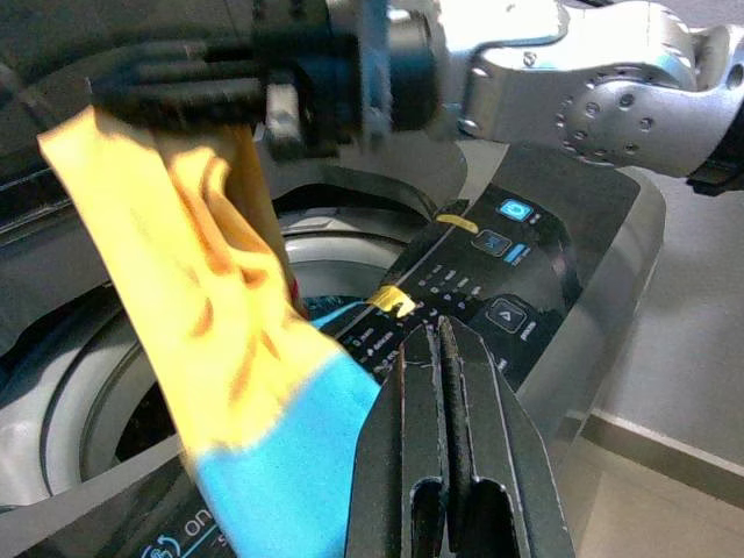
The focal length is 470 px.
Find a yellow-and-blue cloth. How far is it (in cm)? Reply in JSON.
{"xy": [270, 401], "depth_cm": 16.6}
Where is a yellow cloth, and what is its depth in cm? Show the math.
Location: (198, 278)
Edge pixels: (139, 129), (278, 417)
Apparent size = sqrt((278 - 139)^2 + (417 - 129)^2) = 320 px
Actual size ≈ 12.4 cm
Depth = focal length * actual size / apparent size = 470 * 12.4 / 320 = 18.2 cm
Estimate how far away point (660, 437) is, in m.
0.84
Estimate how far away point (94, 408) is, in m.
0.41
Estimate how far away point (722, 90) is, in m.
0.18
